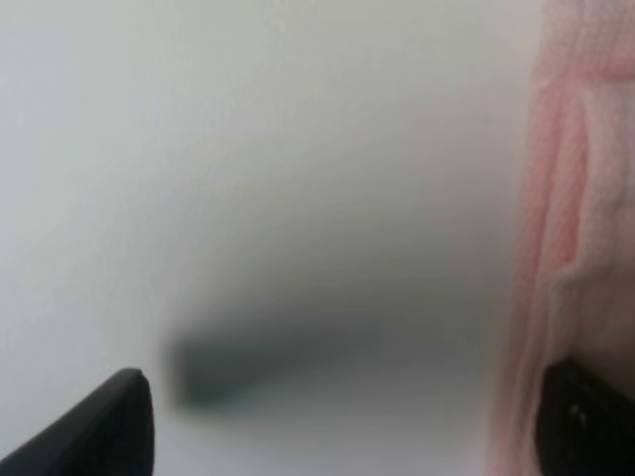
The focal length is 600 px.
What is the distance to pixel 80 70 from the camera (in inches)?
3.92

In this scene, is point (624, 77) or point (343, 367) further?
point (343, 367)

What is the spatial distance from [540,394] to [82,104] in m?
0.10

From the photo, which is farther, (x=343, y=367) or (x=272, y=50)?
(x=343, y=367)

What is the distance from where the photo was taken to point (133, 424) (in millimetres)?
100

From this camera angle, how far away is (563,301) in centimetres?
11.1

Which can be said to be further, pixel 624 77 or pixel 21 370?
pixel 21 370

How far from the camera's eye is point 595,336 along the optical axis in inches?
4.44

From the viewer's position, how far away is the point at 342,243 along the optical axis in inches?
4.30

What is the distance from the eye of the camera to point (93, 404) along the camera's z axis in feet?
0.30

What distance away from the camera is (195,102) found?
0.10 meters

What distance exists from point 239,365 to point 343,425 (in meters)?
0.03

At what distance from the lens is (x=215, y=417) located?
5.07 inches

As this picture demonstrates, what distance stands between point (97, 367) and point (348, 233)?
60 millimetres

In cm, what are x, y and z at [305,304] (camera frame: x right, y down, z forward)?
(-0.2, 1.3, 11.6)

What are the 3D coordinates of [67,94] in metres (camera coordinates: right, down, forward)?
(-0.041, -0.024, 0.101)

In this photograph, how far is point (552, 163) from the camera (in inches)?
4.13

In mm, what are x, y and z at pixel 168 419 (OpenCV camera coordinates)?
(-32, 39, 129)

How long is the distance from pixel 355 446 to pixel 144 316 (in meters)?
0.05

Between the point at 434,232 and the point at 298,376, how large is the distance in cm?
4.2
